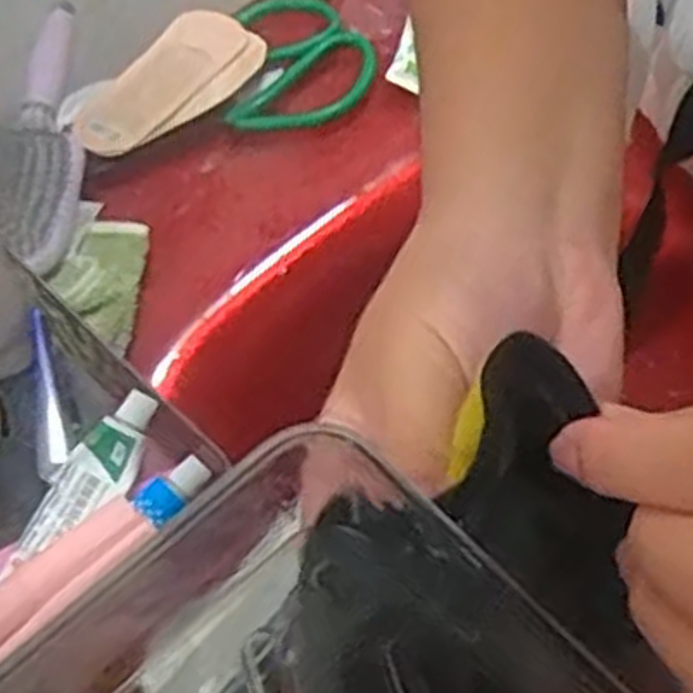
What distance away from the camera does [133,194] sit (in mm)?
646

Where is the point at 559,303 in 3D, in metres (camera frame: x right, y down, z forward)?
(0.057, -0.012, 0.280)

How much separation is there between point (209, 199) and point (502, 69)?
0.362m

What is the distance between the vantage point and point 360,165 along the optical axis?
67.8cm

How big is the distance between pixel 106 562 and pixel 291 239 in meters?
0.353

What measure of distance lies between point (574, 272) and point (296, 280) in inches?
15.23

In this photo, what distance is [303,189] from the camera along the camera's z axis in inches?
26.38

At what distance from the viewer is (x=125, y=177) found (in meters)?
0.649

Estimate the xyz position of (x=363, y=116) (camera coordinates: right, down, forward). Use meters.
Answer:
(0.012, -0.145, 0.682)

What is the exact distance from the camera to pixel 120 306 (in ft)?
1.993

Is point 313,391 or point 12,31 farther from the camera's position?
point 12,31

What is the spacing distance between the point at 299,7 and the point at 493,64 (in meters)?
0.426

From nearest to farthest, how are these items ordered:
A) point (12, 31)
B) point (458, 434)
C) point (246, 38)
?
1. point (458, 434)
2. point (246, 38)
3. point (12, 31)

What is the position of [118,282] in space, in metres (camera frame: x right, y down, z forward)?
(-0.126, -0.035, 0.611)

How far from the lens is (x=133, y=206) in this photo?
2.111 ft

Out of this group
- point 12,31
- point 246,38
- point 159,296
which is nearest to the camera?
point 159,296

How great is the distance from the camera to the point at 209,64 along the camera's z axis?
68.8cm

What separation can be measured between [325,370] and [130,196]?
153mm

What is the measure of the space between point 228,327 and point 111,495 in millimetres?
283

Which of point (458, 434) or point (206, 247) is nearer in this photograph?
point (458, 434)

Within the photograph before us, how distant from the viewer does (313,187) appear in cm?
67.2

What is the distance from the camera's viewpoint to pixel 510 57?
32.0 cm

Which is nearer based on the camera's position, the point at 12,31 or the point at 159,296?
the point at 159,296
